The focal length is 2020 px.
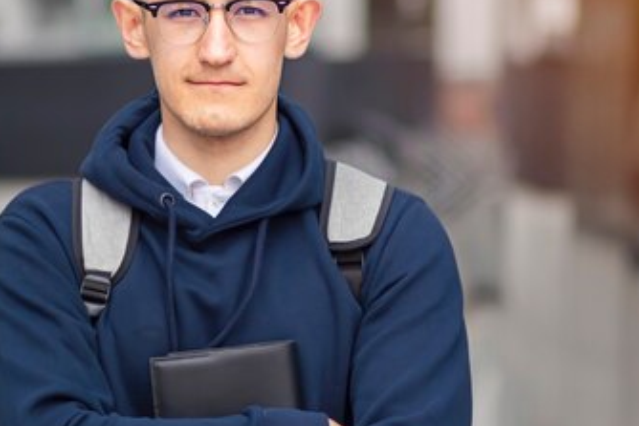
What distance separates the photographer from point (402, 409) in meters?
2.62

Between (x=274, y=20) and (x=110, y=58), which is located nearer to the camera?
(x=274, y=20)

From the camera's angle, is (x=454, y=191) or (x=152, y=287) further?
(x=454, y=191)

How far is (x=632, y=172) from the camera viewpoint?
698 centimetres

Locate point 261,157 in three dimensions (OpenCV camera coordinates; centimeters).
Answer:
(-8, -7, 263)

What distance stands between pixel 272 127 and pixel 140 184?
198mm

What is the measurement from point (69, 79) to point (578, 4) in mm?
19738

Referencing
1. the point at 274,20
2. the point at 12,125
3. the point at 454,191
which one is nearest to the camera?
the point at 274,20

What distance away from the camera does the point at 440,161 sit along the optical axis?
1679 centimetres

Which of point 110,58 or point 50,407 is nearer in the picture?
point 50,407

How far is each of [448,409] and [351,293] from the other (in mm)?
205

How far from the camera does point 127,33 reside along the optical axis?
8.65ft

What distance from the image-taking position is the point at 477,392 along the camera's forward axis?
11.3 meters

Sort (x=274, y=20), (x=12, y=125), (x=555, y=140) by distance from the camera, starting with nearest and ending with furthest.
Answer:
(x=274, y=20), (x=555, y=140), (x=12, y=125)

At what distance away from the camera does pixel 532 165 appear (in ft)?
29.4

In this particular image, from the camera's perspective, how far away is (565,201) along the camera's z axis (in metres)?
8.05

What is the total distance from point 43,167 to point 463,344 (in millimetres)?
24580

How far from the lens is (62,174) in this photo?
1064 inches

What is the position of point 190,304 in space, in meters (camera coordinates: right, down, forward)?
(-0.16, 0.12, 2.56)

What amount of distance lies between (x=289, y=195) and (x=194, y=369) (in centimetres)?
25

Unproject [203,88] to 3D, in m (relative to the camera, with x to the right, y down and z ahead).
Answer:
(-0.14, -0.16, 2.53)

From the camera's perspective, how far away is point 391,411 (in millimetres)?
2615

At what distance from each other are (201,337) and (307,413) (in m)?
0.17
